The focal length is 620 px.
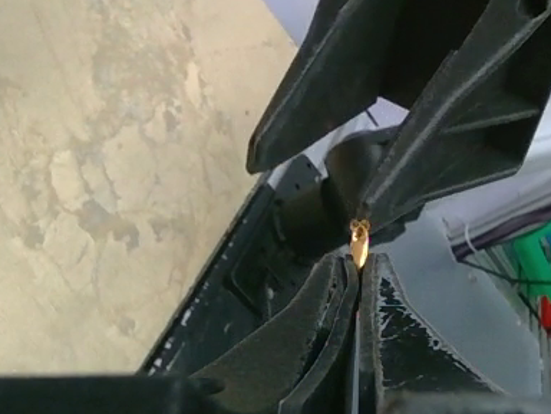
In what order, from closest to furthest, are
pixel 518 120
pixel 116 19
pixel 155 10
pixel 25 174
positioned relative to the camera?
pixel 518 120 < pixel 25 174 < pixel 116 19 < pixel 155 10

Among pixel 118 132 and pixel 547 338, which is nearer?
pixel 118 132

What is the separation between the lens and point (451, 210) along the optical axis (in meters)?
0.85

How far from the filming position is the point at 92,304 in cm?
42.0

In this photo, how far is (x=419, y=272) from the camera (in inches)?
29.10

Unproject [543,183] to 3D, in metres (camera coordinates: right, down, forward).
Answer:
(0.363, -0.031, 0.790)

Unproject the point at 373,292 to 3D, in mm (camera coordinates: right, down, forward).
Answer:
(18, 15, 111)

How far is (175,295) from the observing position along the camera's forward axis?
47.0 centimetres

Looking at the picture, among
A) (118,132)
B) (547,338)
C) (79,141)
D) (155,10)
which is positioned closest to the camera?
(79,141)

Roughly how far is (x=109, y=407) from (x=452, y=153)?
0.560 feet

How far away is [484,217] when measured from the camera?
0.85m

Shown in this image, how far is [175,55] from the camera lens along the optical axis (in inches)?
22.81

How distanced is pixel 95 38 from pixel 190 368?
0.872 feet

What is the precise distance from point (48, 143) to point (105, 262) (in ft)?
0.29

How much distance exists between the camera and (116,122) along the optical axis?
49.3 cm

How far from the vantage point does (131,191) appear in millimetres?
478

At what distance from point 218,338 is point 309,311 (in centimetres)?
38.4

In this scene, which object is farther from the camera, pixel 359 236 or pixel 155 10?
pixel 155 10

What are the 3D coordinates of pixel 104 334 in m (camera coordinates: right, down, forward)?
(-0.103, 0.078, 0.416)

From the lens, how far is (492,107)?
0.19m

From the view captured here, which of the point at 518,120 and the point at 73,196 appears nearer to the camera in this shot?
the point at 518,120

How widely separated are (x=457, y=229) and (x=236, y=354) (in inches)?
31.70

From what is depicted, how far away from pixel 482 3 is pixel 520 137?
47mm
